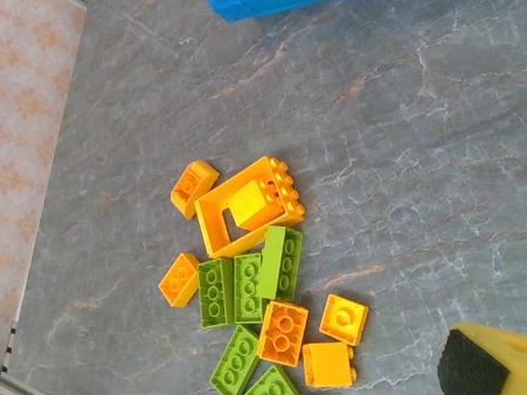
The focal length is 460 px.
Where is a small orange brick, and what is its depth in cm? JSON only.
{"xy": [344, 318], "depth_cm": 36.8}
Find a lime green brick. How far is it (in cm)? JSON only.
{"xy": [240, 359], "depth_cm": 41.6}
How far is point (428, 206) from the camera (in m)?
0.359
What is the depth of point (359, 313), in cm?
36.0
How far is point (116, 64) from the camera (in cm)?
73.3
